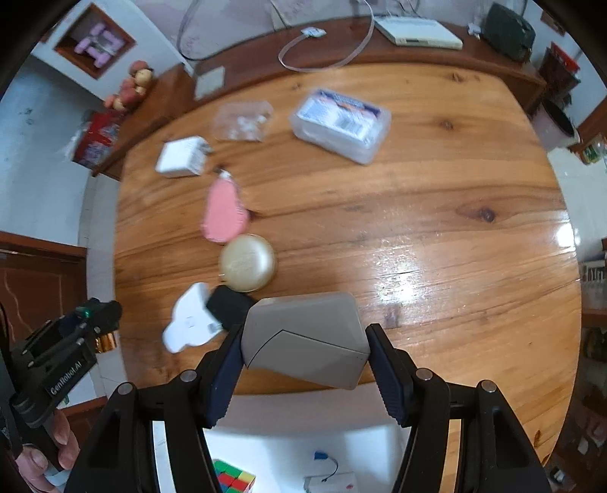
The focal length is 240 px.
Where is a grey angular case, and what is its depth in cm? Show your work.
Pixel: (305, 339)
Endpoints: (245, 322), (368, 345)
Size in pixels = √((368 − 245)² + (345 − 322)²) = 125 px
True size ≈ 5.6 cm
Distance = focal length × true size / size in pixels = 240 × 5.6 / 125 = 10.8 cm
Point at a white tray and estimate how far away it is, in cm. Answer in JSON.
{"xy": [379, 440], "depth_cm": 17.8}
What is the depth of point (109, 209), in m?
1.218
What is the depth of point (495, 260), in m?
0.175
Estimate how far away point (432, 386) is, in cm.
6.5
